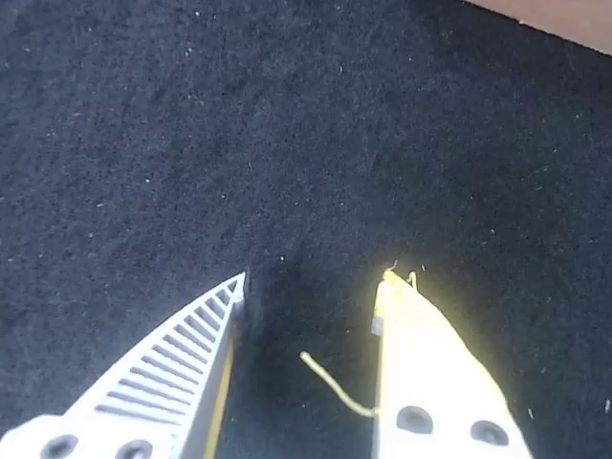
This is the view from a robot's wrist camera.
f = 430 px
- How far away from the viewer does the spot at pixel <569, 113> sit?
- The depth is 0.152 m.
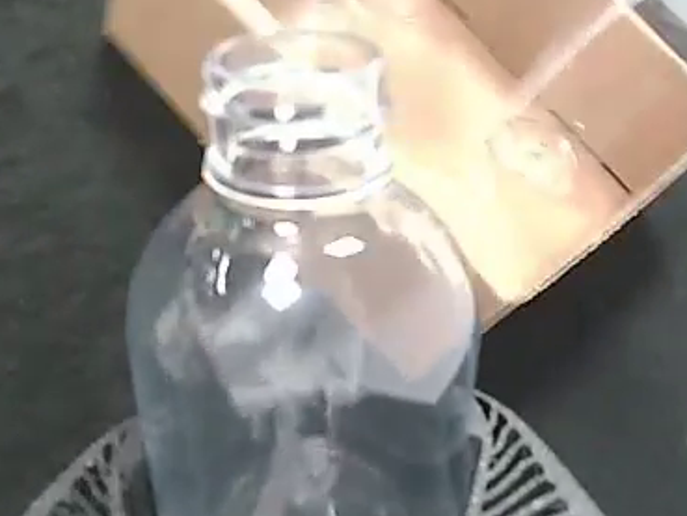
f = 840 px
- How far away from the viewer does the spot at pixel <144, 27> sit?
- The depth is 0.250 m.
